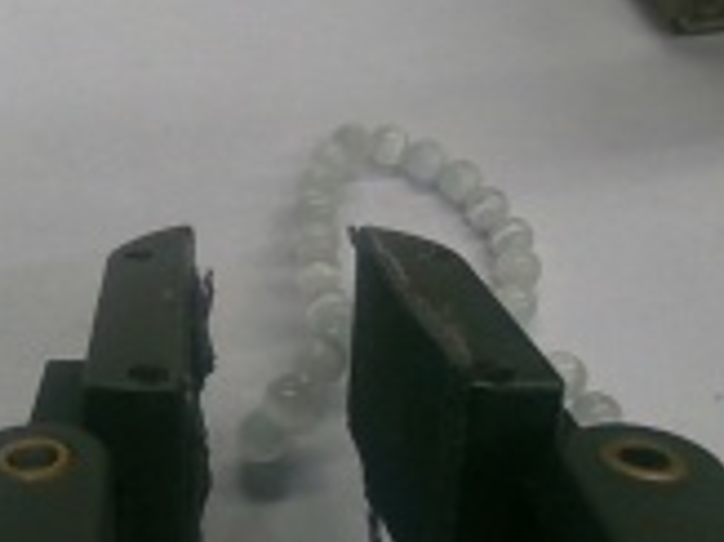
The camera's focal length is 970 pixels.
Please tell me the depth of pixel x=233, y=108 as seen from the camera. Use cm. Maybe 14.8 centimetres.
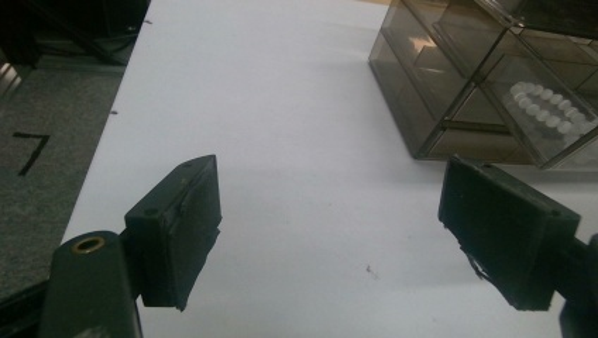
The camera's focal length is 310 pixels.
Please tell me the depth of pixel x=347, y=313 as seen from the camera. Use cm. Maybe 14.9 centimetres.
